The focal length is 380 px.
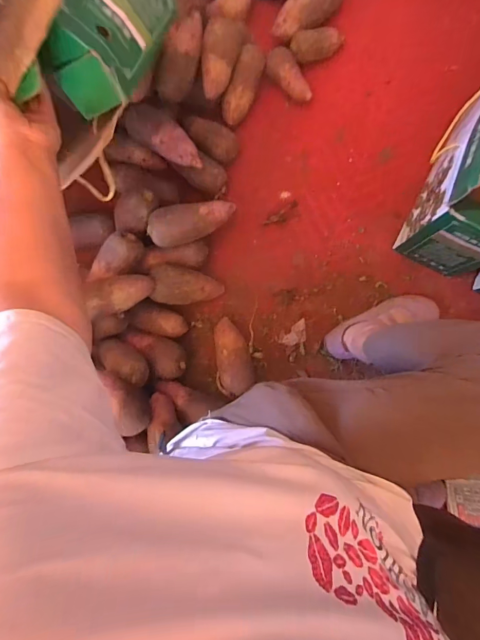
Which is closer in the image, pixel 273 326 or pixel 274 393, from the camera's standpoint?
pixel 274 393

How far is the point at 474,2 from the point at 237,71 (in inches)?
20.35

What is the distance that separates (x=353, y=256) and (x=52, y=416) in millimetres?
730

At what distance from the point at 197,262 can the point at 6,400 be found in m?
0.607

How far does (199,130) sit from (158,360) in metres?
0.489

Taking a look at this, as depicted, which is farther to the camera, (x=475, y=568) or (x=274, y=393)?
(x=475, y=568)

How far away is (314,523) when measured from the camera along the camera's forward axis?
0.269m

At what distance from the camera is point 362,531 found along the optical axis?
29.7cm

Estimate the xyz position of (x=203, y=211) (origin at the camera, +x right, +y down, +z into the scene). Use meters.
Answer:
(-0.071, -0.208, 0.734)

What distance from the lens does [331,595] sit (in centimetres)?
24.3

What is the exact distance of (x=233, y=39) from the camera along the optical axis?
2.438ft

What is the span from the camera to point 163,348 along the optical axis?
757mm

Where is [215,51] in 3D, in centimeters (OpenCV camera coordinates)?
(-4.9, -52.4, 74.3)

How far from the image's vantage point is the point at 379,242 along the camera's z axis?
2.683 ft

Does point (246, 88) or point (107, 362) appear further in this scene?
point (246, 88)

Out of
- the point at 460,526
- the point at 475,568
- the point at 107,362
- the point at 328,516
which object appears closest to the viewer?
the point at 328,516

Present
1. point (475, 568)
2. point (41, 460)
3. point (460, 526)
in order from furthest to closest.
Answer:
point (460, 526) > point (475, 568) > point (41, 460)

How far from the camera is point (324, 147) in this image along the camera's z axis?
0.824 meters

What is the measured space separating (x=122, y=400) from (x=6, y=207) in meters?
0.376

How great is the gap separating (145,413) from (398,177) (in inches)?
27.41

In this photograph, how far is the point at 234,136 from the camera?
2.653 ft

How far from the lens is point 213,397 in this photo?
782 mm

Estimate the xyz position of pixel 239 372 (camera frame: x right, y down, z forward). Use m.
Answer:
(-0.002, 0.104, 0.762)
